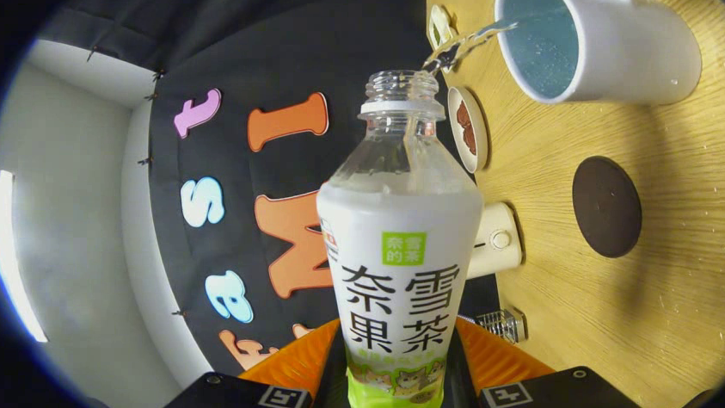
- What's farther from the viewpoint: the dark round coaster at column 607, row 207 or the labelled bottle at column 399, row 249? Reply in plain English.
- The dark round coaster sits farther back.
- How far back from the lens is point column 279, row 171? (Unit: centimetres) Reply in plain English.
- 83.3 cm, roughly.
- Is it the case that point column 279, row 73 is closer to the camera than point column 614, row 149? (yes/no)
- No.
- Now find how far the dark round coaster at column 607, row 207 is from the labelled bottle at column 399, row 249. (Unit: centimetres) Reply in plain English.
- Close to 21.1 cm.
